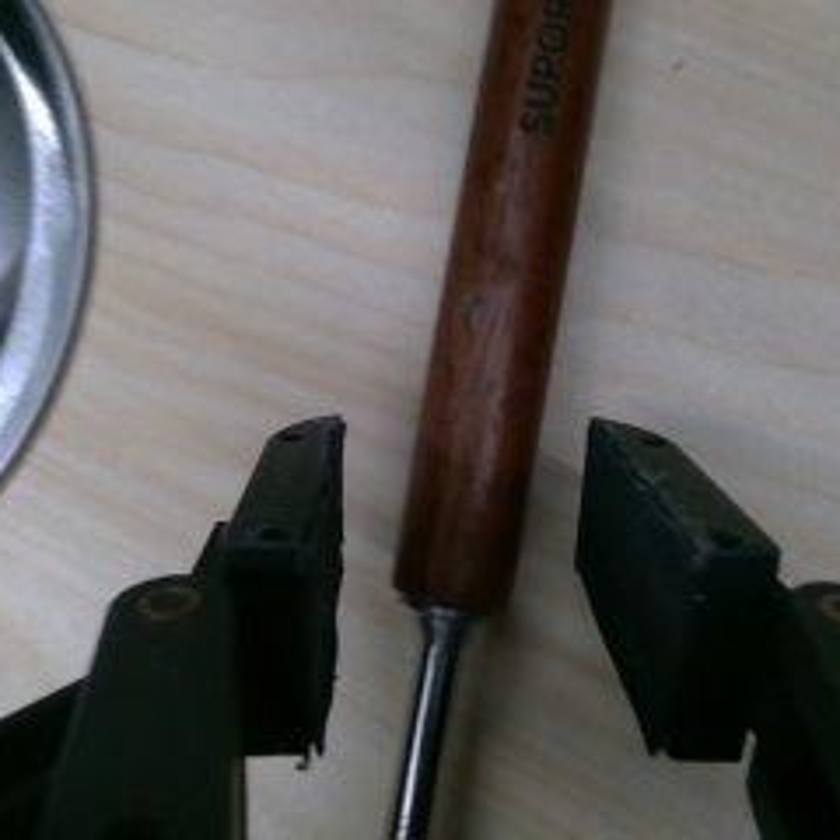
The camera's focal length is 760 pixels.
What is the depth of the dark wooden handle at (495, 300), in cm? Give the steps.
Real size ≈ 1.6 cm
Endpoints: (444, 291), (558, 311)
Size in the image = √((558 - 444)² + (311 - 291)²) = 116 px
Depth = focal length · real size / size in the image = 760 · 1.6 / 116 = 10.5 cm
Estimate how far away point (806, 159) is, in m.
0.120
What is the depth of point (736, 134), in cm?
12.1
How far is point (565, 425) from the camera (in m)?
0.121
